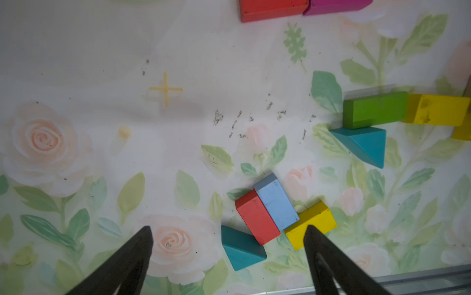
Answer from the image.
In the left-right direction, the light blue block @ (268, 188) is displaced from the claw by 1.7 in to the right.
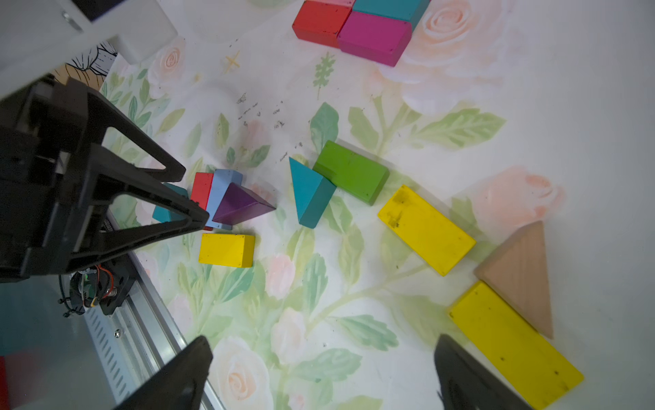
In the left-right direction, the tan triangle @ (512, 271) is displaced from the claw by 4.1 in to the right.
